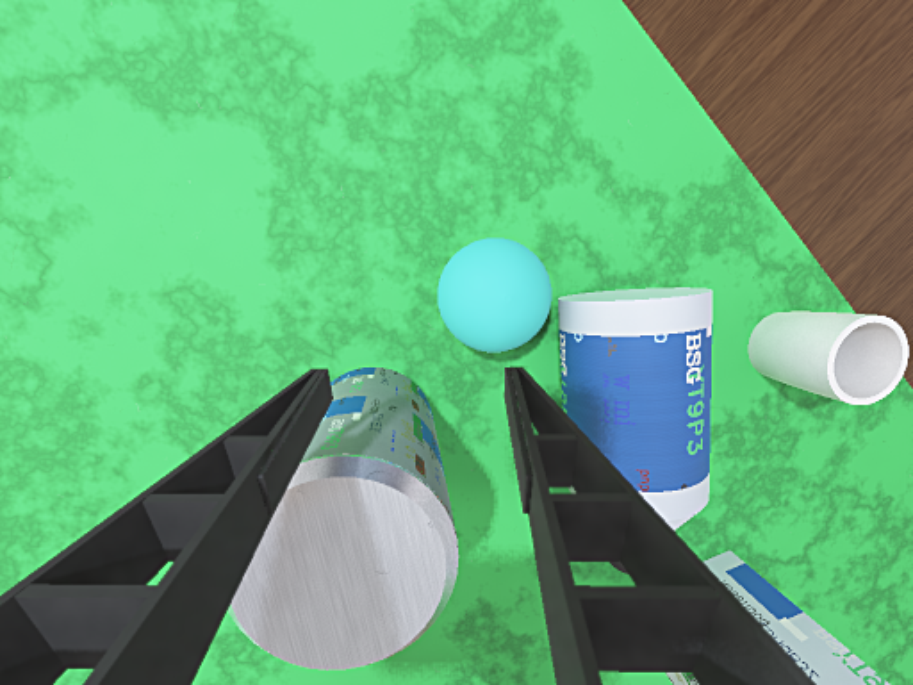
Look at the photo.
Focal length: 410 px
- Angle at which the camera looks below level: 79°
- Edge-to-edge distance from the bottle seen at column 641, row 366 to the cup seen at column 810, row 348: 0.059 meters
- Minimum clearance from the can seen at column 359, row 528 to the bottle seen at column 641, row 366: 0.067 meters
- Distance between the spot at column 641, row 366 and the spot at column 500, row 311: 0.064 meters
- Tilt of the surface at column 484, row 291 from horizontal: 22°
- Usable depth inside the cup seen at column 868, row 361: 0.048 meters
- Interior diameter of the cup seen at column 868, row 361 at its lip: 0.039 meters
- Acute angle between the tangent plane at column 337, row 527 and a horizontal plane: 0°
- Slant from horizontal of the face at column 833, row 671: 90°
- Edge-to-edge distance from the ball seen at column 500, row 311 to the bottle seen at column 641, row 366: 0.005 meters
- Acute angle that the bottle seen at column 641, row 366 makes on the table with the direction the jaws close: 86°
